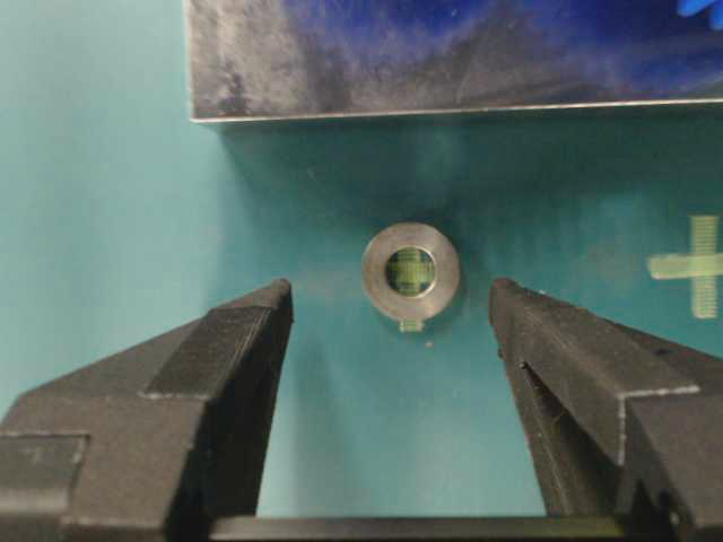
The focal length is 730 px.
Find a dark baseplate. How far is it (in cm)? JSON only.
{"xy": [452, 55], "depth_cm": 15.1}
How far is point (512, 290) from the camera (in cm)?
14.2
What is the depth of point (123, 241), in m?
0.180
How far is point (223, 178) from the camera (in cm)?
17.8
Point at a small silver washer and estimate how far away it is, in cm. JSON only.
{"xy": [409, 271], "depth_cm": 17.8}
